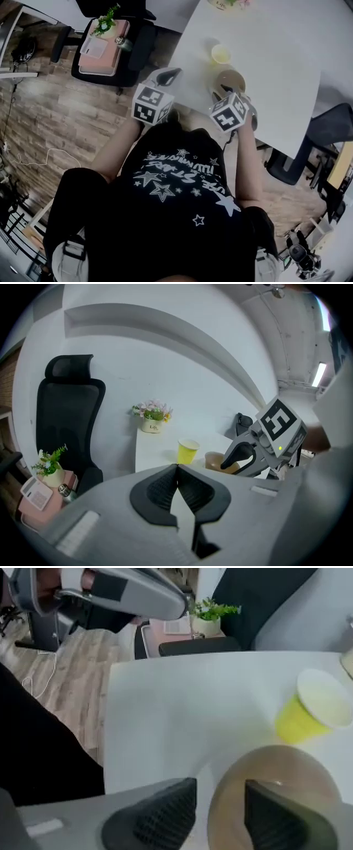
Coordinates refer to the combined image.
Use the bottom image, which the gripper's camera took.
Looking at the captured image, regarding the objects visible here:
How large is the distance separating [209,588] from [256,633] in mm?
608

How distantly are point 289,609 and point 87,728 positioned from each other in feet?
4.276

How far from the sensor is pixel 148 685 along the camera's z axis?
8.44 inches

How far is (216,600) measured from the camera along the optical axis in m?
0.692

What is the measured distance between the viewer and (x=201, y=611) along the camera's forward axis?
23.04 inches

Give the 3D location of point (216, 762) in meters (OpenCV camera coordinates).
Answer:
(0.038, 0.055, 0.151)

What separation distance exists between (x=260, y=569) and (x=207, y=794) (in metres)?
0.729

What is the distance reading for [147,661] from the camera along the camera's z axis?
23.9 centimetres

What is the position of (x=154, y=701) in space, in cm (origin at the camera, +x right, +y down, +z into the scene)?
(-2.8, -0.8, 20.0)

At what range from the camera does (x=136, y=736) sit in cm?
17.7

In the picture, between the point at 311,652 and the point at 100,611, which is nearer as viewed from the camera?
the point at 100,611

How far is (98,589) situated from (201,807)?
196mm

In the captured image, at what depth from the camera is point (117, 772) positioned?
15.8cm

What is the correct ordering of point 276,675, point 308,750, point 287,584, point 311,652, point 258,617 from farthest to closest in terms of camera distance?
point 258,617 > point 287,584 > point 311,652 > point 276,675 > point 308,750

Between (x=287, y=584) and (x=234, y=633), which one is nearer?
(x=287, y=584)

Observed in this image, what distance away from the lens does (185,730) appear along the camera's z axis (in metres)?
0.178

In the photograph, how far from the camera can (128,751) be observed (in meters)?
0.169

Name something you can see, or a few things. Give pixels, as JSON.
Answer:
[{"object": "bowl", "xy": [287, 765]}, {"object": "cup", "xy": [315, 709]}]
